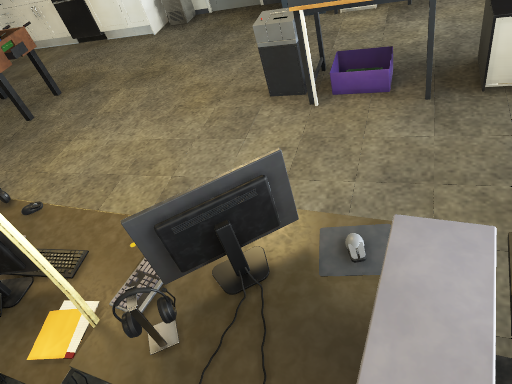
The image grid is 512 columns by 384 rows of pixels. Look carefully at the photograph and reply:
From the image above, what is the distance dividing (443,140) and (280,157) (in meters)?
2.080

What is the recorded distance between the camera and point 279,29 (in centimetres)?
336.9

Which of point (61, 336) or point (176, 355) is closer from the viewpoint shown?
point (176, 355)

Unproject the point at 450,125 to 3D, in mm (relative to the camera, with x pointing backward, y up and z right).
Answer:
(-2958, 491, 1436)

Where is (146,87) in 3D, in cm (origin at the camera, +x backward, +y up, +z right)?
(-472.4, 123.2, -129.1)

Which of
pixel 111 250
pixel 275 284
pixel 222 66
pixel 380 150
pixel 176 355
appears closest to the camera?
pixel 176 355

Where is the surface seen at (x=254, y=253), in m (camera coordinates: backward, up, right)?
(-1.451, -0.223, -0.005)

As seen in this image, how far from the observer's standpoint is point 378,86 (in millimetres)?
3442

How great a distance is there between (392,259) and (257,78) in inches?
144.04

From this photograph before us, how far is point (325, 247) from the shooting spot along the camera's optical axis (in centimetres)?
140.5

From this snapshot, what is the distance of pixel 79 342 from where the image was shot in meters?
1.482

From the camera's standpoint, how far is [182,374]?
120.3 cm

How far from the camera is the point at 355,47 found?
4175mm

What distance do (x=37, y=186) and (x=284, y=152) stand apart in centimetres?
234.9

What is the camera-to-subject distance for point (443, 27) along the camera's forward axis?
13.205ft

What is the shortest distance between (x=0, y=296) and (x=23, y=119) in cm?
391.9

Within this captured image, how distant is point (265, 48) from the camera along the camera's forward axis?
11.589 feet

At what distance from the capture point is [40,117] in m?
4.849

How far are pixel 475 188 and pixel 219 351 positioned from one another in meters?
2.007

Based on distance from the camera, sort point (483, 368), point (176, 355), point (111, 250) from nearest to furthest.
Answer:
point (483, 368) → point (176, 355) → point (111, 250)

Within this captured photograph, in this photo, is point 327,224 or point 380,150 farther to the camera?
point 380,150

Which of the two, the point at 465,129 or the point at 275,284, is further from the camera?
the point at 465,129

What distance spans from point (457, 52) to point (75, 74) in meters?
4.790
